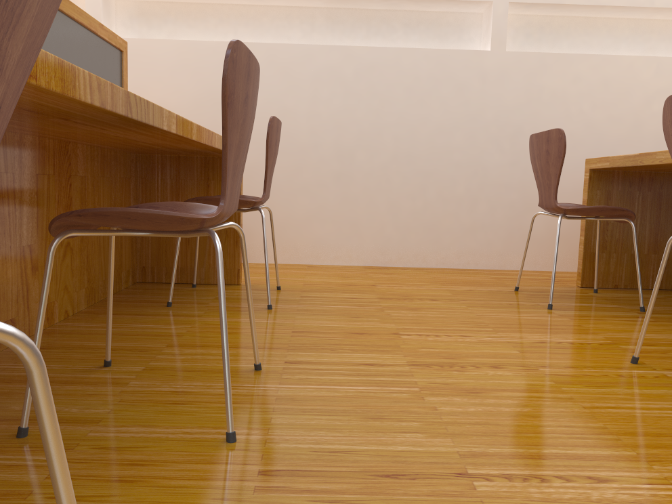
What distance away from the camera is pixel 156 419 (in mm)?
1124

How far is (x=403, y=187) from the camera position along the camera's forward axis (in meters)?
3.36

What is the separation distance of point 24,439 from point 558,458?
2.96 feet

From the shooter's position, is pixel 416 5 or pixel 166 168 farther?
pixel 416 5

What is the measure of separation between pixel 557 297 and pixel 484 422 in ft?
5.17

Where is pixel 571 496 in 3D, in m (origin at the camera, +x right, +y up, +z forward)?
(0.35, -0.36, 0.89)

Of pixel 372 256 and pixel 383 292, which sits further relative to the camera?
pixel 372 256

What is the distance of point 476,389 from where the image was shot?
1351mm

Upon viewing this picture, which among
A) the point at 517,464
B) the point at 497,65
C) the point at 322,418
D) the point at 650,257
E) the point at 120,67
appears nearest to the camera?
the point at 517,464

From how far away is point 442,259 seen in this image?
341cm

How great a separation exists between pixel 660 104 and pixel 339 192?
1852 millimetres

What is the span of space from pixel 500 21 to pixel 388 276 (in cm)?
153

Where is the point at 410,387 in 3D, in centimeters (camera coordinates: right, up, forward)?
(17, -30, 135)

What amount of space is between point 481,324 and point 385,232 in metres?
1.44

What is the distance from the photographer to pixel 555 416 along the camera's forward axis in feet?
3.94

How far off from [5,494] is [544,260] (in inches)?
121

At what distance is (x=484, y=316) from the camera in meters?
2.14

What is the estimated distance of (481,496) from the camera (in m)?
0.88

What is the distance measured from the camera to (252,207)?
7.38 feet

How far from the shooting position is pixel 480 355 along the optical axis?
1.63m

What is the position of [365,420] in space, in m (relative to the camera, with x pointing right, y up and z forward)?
(0.06, -0.32, 1.15)

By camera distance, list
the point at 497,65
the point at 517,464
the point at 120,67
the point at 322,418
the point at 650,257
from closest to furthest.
the point at 517,464, the point at 322,418, the point at 120,67, the point at 650,257, the point at 497,65

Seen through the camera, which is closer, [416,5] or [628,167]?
[628,167]
